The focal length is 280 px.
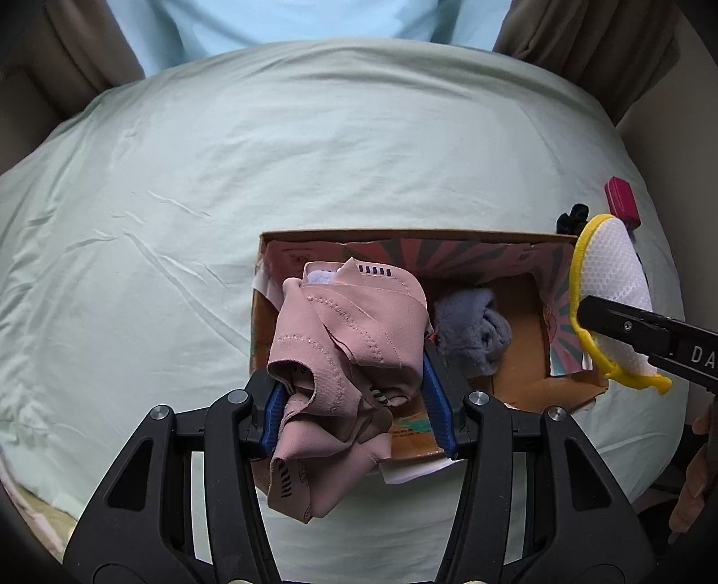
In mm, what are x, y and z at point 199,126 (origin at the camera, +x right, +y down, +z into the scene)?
(-275, -265, 362)

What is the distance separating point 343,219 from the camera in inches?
11.89

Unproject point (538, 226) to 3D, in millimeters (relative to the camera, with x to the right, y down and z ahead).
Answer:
(250, -74, 320)

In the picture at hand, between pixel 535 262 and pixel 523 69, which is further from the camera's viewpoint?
pixel 523 69

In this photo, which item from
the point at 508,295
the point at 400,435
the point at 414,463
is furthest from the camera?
the point at 508,295

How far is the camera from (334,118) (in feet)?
1.21

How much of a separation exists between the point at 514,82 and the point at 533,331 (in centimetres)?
54.0

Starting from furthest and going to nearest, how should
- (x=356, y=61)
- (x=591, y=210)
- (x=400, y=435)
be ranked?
(x=356, y=61)
(x=591, y=210)
(x=400, y=435)

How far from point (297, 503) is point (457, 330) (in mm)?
179

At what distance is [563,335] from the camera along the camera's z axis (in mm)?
233

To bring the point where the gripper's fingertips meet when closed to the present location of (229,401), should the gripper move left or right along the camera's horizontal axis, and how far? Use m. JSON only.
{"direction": "left", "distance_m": 0.040}

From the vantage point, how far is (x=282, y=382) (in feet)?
0.28

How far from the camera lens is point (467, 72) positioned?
41.1 centimetres

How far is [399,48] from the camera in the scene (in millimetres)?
400

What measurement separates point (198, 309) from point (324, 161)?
0.781ft

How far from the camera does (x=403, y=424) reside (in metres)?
0.21

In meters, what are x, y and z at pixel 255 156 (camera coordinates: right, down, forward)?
(-0.142, -0.170, 0.334)

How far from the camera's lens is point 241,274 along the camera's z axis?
275mm

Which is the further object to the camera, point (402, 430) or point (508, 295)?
point (508, 295)

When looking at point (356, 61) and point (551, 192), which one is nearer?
point (551, 192)

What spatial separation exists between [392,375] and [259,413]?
0.05 meters

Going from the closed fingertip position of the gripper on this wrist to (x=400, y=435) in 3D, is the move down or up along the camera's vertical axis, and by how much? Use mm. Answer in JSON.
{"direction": "down", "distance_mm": 86}

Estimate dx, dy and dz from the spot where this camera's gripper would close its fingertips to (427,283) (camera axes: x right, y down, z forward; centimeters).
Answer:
(6.8, -3.2, 13.6)

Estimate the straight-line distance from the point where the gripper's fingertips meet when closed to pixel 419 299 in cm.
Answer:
3.9

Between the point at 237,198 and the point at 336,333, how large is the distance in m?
0.28

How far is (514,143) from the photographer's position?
380 mm

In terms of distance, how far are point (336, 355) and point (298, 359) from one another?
0.01 metres
